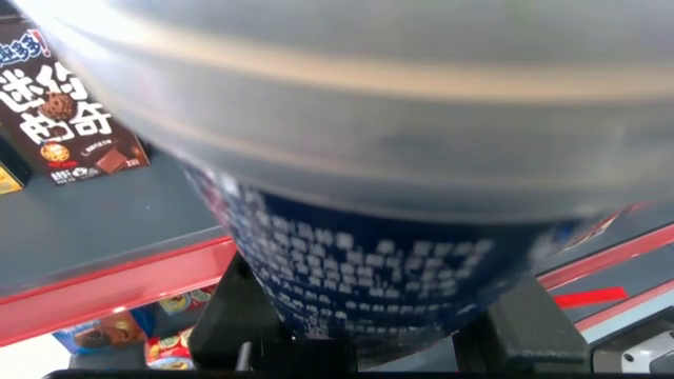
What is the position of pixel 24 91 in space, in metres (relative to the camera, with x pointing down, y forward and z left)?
(-0.081, 0.267, 0.242)

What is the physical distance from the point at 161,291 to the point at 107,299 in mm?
40

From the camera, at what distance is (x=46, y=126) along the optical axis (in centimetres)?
28.9

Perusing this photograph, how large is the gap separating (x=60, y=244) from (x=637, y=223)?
1.10 meters

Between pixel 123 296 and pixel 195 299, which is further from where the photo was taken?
pixel 195 299

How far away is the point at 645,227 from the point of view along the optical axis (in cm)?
83.0

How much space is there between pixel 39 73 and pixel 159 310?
0.46 m

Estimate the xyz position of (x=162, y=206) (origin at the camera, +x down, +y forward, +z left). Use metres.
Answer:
(0.011, 0.318, 0.160)

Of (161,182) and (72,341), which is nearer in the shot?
(161,182)

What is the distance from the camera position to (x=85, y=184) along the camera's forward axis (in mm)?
334

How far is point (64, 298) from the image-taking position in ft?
0.88

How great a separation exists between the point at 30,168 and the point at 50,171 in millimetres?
30

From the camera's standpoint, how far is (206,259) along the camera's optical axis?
295 mm

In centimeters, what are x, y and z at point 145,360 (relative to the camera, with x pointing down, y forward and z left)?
(26.0, 53.6, 29.8)

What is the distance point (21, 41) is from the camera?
0.25 m

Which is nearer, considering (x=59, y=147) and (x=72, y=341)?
(x=59, y=147)

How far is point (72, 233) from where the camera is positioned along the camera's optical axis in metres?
0.30

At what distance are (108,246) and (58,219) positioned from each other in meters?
0.06

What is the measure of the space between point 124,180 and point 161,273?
11.5cm

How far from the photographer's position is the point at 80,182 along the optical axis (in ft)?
1.10

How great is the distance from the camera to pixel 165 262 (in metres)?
0.28
